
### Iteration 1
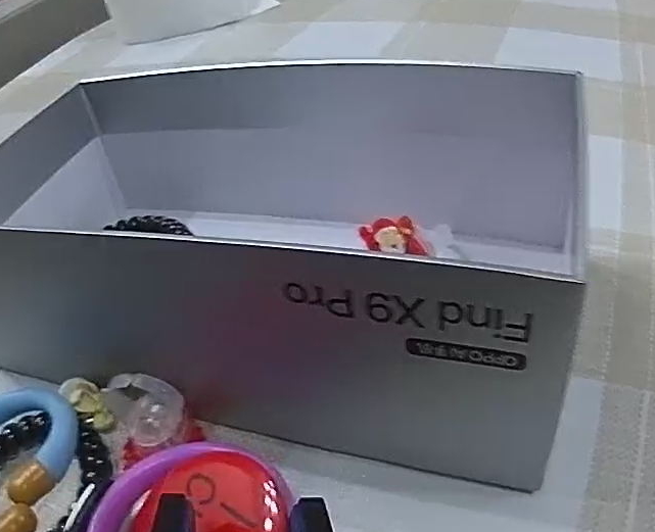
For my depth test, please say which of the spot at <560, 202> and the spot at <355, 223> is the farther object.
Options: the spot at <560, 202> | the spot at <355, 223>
the spot at <355, 223>


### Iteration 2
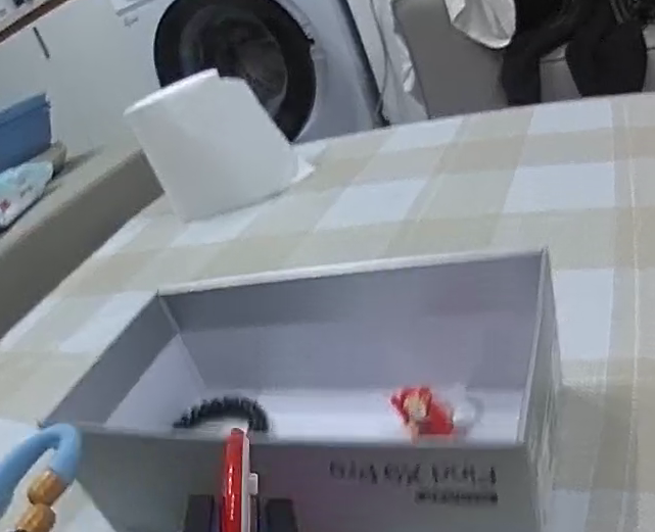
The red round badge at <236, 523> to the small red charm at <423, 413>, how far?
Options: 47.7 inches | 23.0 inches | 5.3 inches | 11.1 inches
5.3 inches

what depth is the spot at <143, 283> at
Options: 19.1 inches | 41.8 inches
19.1 inches

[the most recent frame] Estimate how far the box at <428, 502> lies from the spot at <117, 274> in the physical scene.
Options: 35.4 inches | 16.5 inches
16.5 inches

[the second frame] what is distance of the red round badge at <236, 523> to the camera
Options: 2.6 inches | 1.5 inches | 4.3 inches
4.3 inches


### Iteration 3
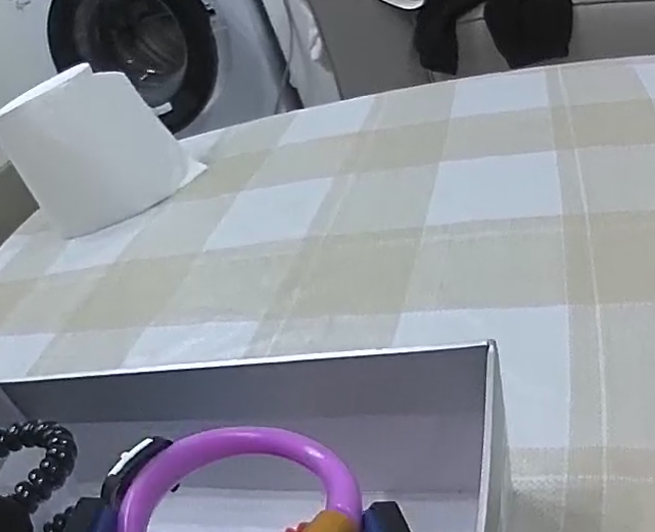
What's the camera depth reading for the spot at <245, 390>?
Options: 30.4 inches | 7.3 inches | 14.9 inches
7.3 inches

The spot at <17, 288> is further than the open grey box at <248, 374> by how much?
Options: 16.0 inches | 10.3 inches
10.3 inches

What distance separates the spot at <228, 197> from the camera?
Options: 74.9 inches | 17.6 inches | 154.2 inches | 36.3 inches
17.6 inches

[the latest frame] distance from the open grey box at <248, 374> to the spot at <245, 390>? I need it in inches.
0.3 inches

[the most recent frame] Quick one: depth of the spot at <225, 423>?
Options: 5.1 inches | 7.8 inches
7.8 inches

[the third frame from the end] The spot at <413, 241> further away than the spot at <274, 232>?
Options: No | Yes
No

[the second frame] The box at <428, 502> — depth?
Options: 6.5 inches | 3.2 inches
6.5 inches

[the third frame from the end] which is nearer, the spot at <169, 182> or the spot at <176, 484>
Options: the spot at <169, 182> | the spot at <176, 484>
the spot at <176, 484>

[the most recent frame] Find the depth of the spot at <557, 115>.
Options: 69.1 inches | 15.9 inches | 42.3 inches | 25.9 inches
15.9 inches

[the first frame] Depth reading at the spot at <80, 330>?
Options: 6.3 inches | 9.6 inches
6.3 inches

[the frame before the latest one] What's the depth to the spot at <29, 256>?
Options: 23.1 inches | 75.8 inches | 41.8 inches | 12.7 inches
23.1 inches

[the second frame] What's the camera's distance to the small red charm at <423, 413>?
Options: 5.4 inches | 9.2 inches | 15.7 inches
9.2 inches

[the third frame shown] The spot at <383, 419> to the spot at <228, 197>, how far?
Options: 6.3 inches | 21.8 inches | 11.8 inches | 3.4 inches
11.8 inches

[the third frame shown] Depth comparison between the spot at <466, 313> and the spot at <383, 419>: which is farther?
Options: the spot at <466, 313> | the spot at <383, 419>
the spot at <466, 313>

